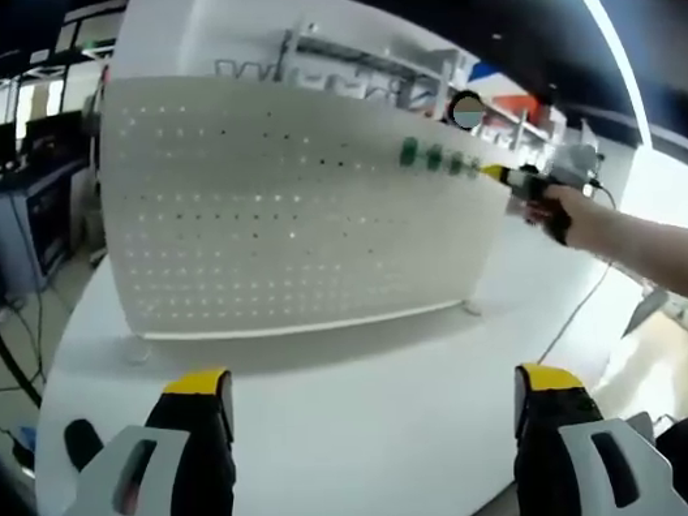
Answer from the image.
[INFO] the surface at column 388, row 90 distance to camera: 2.70 meters
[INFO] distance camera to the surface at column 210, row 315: 0.38 meters
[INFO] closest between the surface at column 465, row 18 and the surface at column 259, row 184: the surface at column 259, row 184
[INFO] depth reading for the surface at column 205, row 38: 1.76 meters
